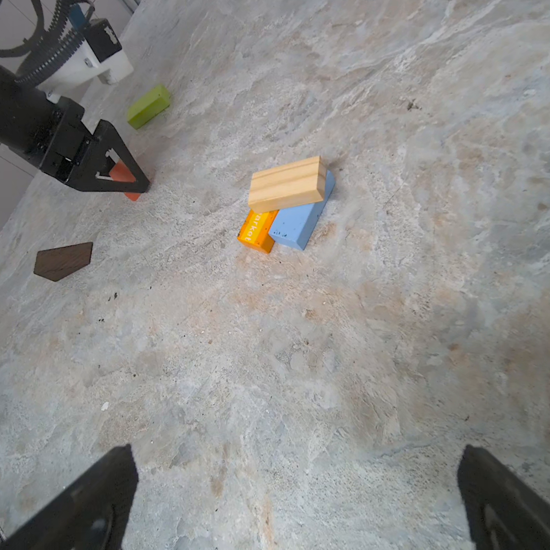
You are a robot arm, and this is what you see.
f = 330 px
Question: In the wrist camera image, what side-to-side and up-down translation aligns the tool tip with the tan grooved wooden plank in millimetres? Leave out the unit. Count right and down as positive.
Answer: -2, -33

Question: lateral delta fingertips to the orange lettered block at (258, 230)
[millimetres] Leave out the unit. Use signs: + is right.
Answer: -26

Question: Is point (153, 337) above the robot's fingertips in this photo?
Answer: yes

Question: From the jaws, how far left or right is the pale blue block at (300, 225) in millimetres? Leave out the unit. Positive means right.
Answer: +7

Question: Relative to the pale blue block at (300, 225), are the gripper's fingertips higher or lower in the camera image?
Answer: lower

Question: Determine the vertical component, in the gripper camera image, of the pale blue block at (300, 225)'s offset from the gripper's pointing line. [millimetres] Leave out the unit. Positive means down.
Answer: -7

